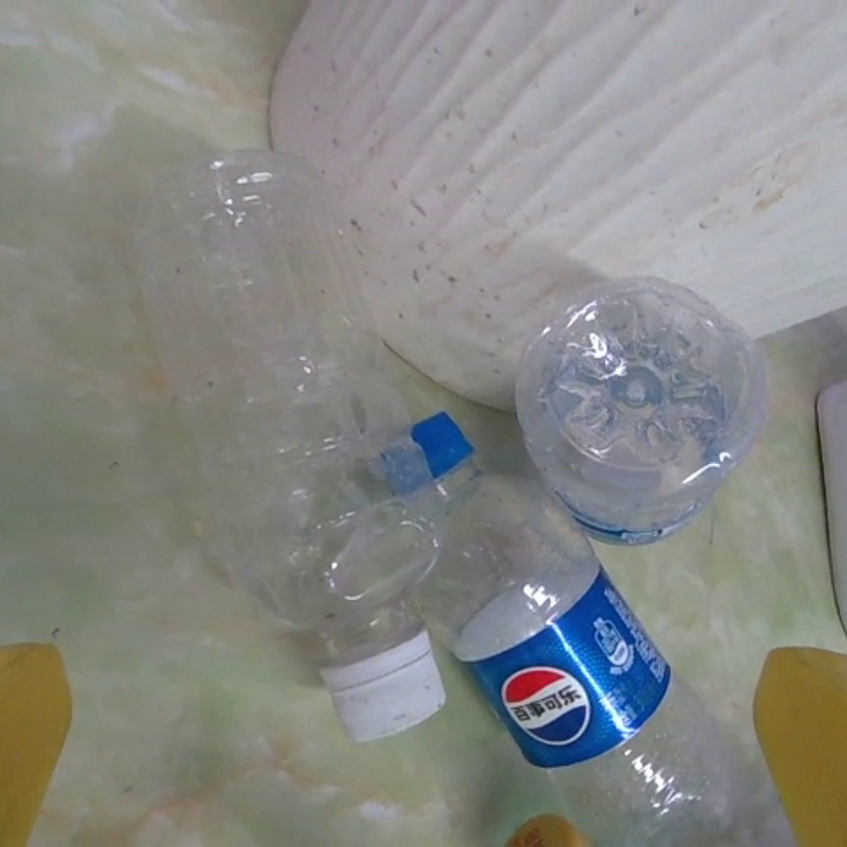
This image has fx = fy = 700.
If you removed whichever of the blue-labelled bottle located at (517, 595) or the white cap located at (389, 692) is further left in the image, which would remain?
the blue-labelled bottle
Which way do you tap the blue-labelled bottle located at (517, 595), left or right in this view, to open the gap between it and the white cap located at (389, 692)?
right
